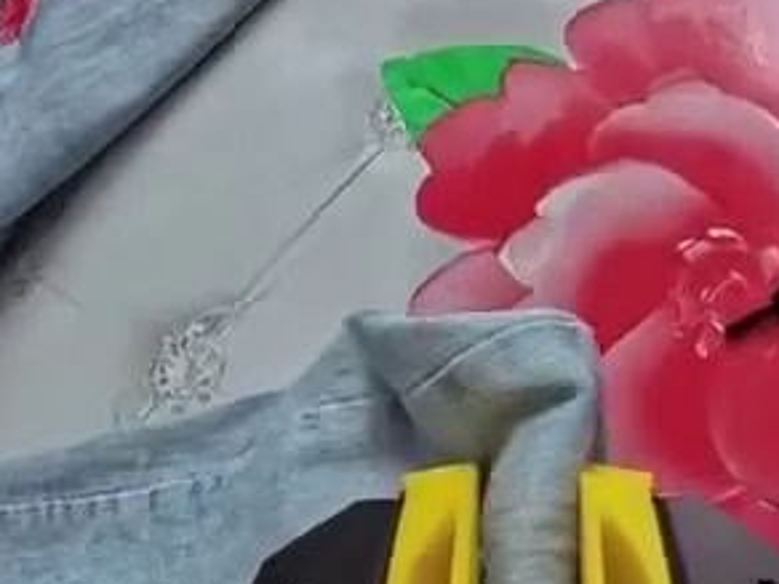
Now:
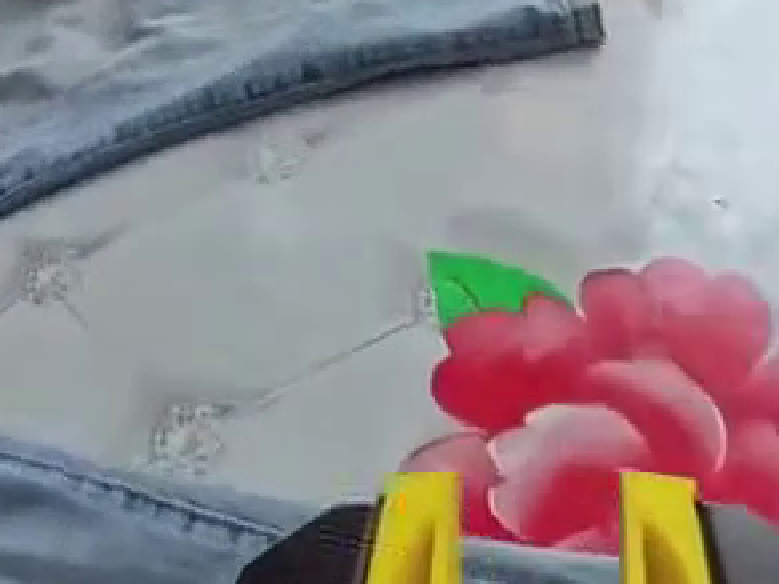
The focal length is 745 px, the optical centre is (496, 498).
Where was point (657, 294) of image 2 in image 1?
[665, 12]
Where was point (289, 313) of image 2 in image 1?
[253, 192]
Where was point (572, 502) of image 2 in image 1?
[613, 291]
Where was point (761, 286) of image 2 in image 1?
out of view
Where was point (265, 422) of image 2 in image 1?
[256, 317]
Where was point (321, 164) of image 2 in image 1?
[248, 28]
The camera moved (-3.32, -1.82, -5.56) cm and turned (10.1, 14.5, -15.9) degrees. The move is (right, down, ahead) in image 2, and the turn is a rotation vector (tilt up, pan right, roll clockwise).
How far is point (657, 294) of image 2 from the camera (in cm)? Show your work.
In image 1: (665, 12)
Lens distortion: too large to triangulate
Depth ≈ 28.2 cm
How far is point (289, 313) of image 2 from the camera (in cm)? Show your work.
In image 1: (253, 192)
Lens distortion: too large to triangulate
Depth ≈ 28.3 cm
